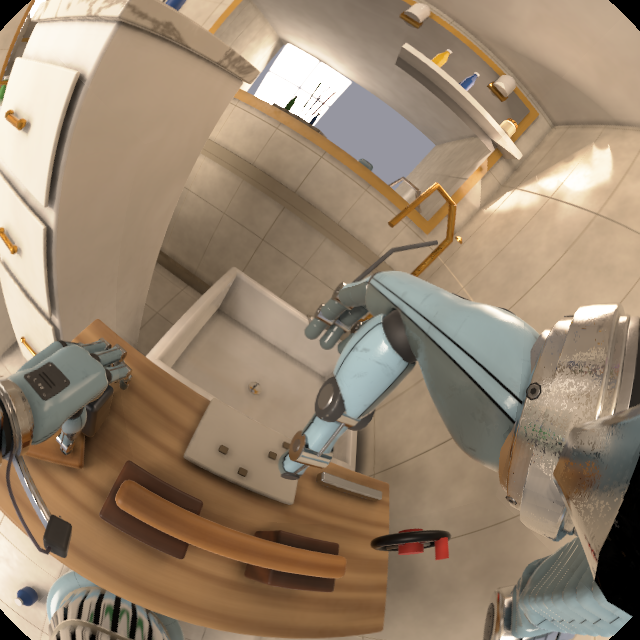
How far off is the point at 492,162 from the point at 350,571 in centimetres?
173.5

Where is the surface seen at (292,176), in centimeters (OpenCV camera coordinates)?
(-15.0, -78.4, 126.7)

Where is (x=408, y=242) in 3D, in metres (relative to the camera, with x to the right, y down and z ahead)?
(0.508, -0.445, 1.388)

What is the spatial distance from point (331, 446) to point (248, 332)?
1334mm

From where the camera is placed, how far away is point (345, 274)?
5.093 feet

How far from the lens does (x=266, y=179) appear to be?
127.5 centimetres

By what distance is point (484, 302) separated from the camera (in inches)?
33.42

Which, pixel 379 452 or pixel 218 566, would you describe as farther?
pixel 379 452

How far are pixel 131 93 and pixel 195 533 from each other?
2.068 feet

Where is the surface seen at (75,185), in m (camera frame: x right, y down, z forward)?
(-0.436, -0.240, 0.270)

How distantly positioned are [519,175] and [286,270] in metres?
1.518

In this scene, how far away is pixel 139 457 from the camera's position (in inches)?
10.33

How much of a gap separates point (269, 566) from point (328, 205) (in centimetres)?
146.1

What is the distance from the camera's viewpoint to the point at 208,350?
1.147 metres

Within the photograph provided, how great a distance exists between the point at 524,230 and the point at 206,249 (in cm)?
177.7

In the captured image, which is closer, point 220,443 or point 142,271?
point 220,443

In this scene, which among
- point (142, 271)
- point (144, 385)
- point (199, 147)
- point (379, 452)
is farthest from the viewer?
point (379, 452)

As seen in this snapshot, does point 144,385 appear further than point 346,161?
No

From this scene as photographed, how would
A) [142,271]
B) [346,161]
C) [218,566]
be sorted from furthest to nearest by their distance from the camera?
[346,161] > [142,271] > [218,566]

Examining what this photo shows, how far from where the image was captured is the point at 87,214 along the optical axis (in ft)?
1.146

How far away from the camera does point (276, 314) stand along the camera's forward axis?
1.326 meters

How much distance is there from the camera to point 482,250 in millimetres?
1012

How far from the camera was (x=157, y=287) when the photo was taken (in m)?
1.488
